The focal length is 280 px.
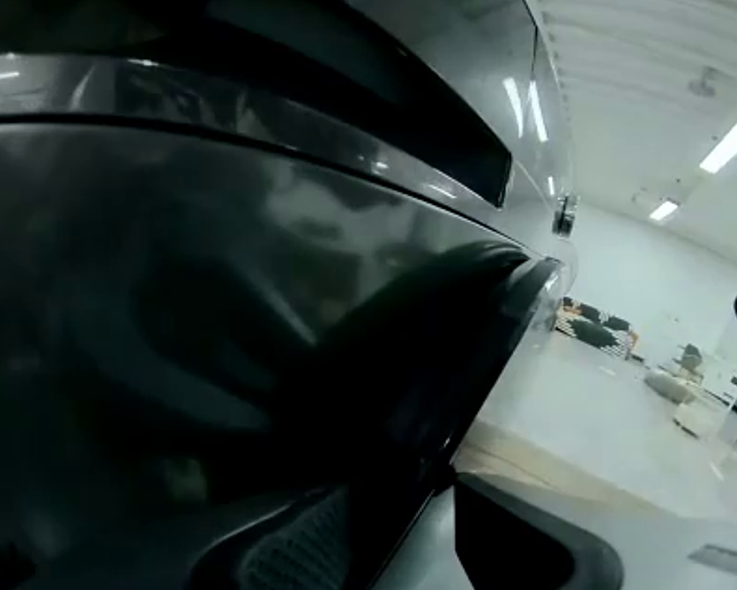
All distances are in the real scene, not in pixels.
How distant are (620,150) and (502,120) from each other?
4412 millimetres

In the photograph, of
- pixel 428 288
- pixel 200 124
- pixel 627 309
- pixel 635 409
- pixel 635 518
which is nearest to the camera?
pixel 200 124

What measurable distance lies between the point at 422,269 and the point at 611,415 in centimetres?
291.9

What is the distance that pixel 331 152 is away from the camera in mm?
69

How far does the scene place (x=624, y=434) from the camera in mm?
1538

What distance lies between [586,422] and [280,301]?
2.520m

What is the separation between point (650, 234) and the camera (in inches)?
133.17

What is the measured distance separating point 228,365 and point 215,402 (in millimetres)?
10

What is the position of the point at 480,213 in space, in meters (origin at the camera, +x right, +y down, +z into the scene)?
(0.053, -0.041, 0.130)

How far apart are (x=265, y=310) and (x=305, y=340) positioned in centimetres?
2.8

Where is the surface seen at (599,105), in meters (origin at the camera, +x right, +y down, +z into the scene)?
(2.294, -2.109, 2.139)

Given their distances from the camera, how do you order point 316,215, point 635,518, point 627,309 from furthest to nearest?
1. point 627,309
2. point 635,518
3. point 316,215

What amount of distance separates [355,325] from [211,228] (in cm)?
5.5

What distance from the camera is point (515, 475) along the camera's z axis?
0.949 meters

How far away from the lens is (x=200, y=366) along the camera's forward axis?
0.195ft

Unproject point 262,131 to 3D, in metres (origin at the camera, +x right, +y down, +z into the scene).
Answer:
(-0.023, -0.035, 0.056)

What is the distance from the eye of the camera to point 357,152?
0.074 m

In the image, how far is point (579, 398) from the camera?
79.62 inches

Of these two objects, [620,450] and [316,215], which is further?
[620,450]

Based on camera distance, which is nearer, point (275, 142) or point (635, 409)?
point (275, 142)

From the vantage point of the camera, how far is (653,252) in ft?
10.848

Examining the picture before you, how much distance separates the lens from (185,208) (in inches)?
2.00
